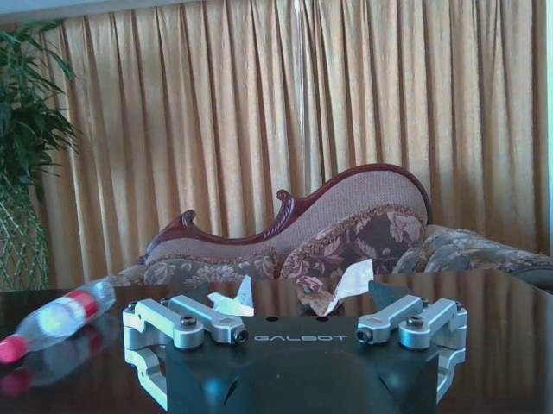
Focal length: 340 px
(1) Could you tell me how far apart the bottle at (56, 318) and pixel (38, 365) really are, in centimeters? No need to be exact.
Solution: about 7 centimeters
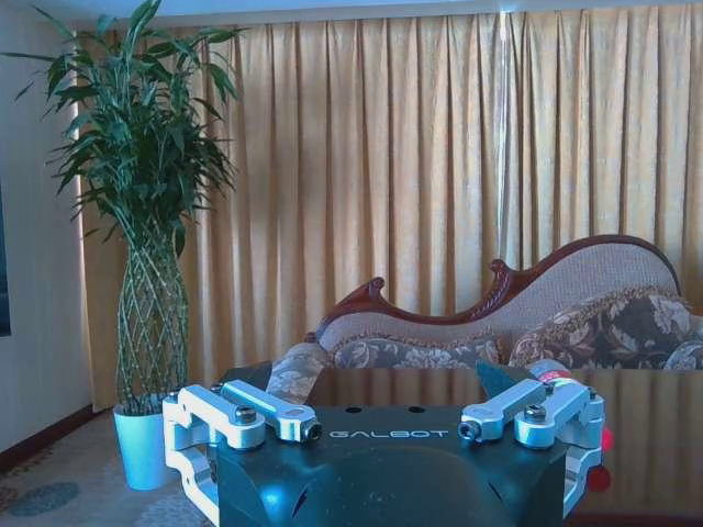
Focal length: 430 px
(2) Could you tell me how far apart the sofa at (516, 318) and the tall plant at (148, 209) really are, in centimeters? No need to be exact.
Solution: about 170 centimeters
